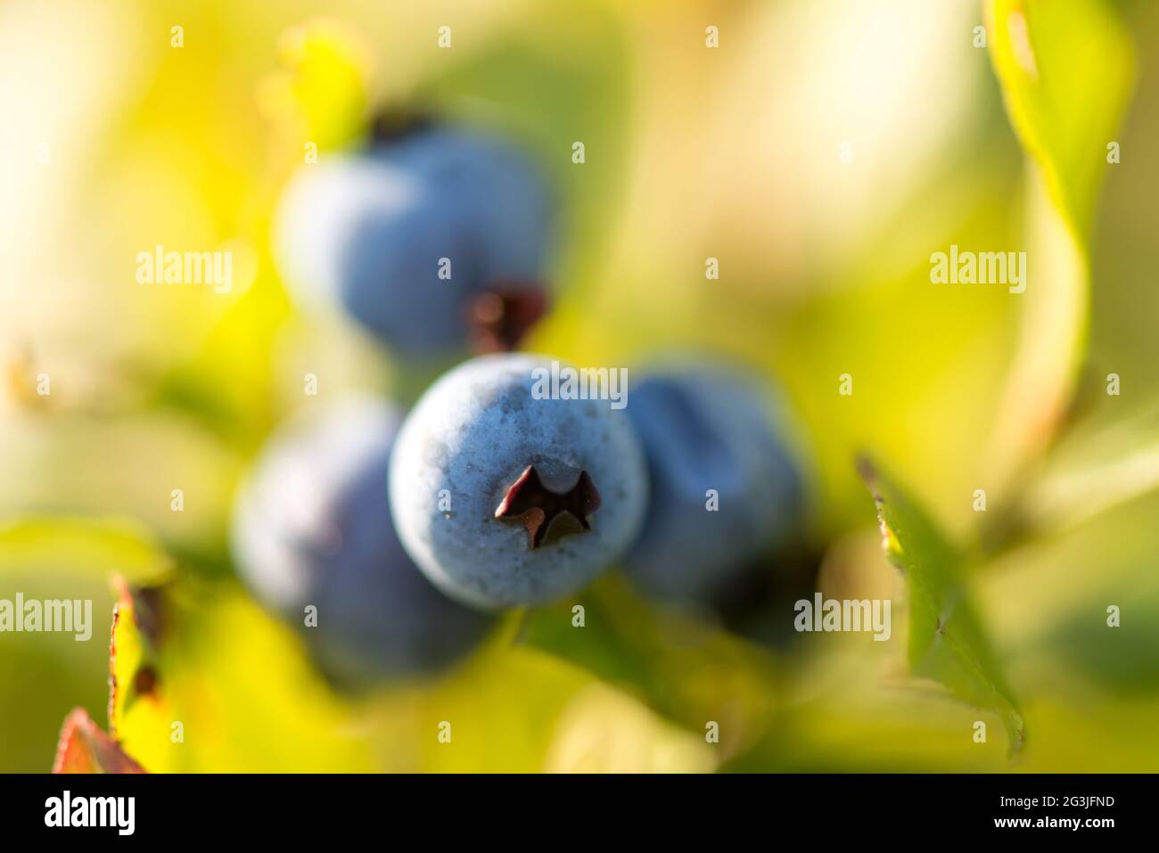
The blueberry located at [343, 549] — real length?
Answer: roughly 0.011 metres
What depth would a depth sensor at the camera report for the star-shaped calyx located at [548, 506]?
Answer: roughly 0.061 metres
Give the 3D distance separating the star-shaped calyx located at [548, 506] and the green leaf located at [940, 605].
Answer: roughly 0.015 metres
